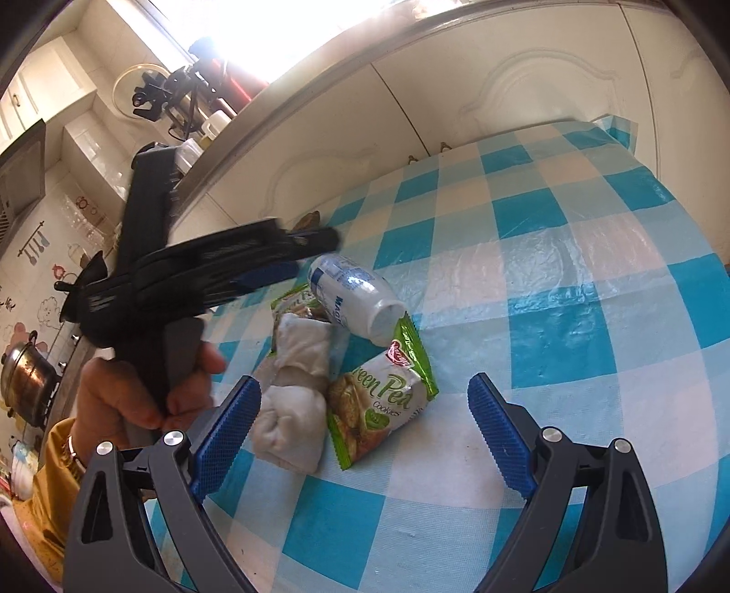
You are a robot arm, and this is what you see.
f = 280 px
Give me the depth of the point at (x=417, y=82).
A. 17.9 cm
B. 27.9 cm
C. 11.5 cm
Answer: B. 27.9 cm
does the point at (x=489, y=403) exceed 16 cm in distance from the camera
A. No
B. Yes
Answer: A. No
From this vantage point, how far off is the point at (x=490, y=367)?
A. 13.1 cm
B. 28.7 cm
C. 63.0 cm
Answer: A. 13.1 cm
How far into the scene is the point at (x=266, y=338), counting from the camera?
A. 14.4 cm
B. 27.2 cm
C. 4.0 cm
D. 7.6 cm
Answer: B. 27.2 cm
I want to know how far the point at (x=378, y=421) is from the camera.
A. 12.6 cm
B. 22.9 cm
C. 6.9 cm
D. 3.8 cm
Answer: A. 12.6 cm
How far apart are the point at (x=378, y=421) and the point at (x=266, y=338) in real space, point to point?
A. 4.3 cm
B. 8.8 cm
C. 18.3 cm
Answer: C. 18.3 cm
